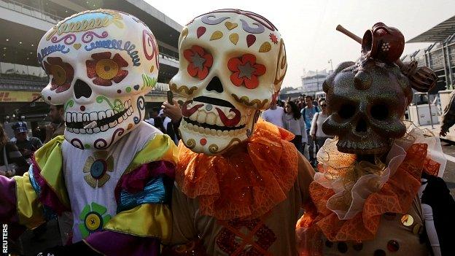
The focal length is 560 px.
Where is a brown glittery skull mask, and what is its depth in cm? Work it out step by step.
Location: (366, 106)
Opposite edges: (357, 153), (375, 60)
Apparent size = sqrt((375 - 357)^2 + (153 - 60)^2) = 95 px
Actual size ≈ 34.5 cm
Distance = focal length * actual size / apparent size = 560 * 34.5 / 95 = 203.4 cm
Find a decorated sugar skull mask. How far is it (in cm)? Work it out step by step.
Location: (226, 76)
Opposite edges: (204, 152), (246, 12)
Apparent size = sqrt((246 - 204)^2 + (152 - 12)^2) = 146 px
Actual size ≈ 59.3 cm
Distance = focal length * actual size / apparent size = 560 * 59.3 / 146 = 227.5 cm
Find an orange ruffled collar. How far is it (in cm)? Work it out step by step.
Location: (372, 206)
Opposite edges: (299, 242), (437, 163)
Apparent size = sqrt((437 - 299)^2 + (242 - 163)^2) = 159 px
Actual size ≈ 58.6 cm
Distance = focal length * actual size / apparent size = 560 * 58.6 / 159 = 206.4 cm
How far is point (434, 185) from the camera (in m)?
2.044
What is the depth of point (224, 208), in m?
2.306
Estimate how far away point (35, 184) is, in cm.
259.5
